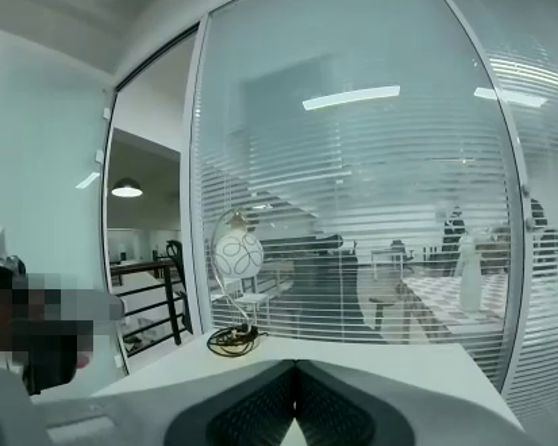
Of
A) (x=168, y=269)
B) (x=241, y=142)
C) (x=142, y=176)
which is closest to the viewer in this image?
(x=241, y=142)

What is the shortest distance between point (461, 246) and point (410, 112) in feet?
1.28

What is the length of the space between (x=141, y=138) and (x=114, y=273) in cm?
127.8

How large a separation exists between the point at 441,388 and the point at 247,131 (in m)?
0.86

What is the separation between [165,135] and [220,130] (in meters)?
1.68

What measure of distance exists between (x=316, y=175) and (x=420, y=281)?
411 millimetres

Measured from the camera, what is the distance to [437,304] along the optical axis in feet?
1.37

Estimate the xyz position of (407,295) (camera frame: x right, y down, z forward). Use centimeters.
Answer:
(33.9, 18.2, 45.3)

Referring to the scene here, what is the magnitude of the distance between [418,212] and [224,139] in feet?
2.18

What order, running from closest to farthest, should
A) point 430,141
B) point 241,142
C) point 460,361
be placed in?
point 460,361
point 430,141
point 241,142

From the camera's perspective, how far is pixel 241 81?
2.399 ft

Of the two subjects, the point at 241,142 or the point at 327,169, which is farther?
the point at 241,142

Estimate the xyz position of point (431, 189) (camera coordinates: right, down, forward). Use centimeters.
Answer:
(39.0, -10.1, 45.4)

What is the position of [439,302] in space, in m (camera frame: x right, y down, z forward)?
(0.425, 0.195, 0.416)

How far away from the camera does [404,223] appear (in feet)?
1.56

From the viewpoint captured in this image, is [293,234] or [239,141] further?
[239,141]

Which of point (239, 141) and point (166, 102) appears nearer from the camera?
point (239, 141)

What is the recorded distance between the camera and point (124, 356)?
1.05 m

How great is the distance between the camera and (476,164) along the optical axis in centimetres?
40.4

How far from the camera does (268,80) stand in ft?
2.24

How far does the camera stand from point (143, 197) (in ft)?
9.75

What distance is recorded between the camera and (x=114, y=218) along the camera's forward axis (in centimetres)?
303.4

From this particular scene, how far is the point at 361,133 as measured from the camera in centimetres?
54.0
